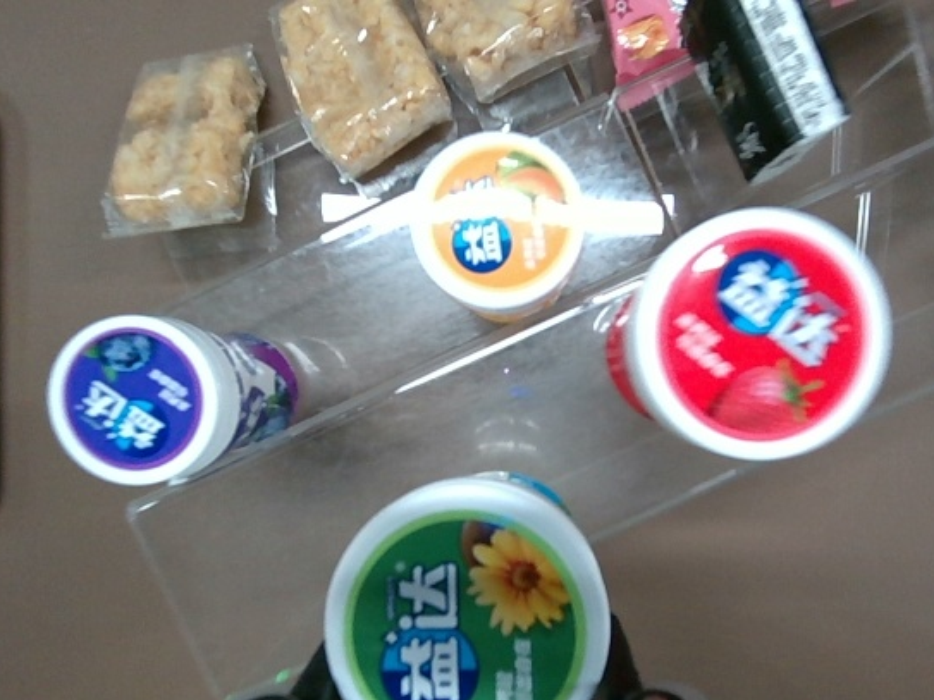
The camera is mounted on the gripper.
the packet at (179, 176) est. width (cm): 7
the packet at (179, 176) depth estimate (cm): 32
